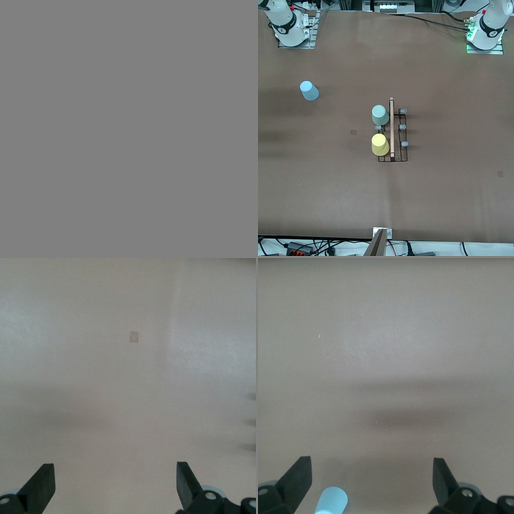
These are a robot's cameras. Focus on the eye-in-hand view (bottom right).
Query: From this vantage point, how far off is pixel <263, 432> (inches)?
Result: 22.0in
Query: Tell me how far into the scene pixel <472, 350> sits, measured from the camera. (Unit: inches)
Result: 19.8in
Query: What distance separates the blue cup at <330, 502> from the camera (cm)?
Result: 51.4cm
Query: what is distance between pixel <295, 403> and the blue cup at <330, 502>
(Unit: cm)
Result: 26.8cm
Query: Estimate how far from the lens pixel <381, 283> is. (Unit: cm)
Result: 49.4cm
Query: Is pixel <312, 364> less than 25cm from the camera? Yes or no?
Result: no
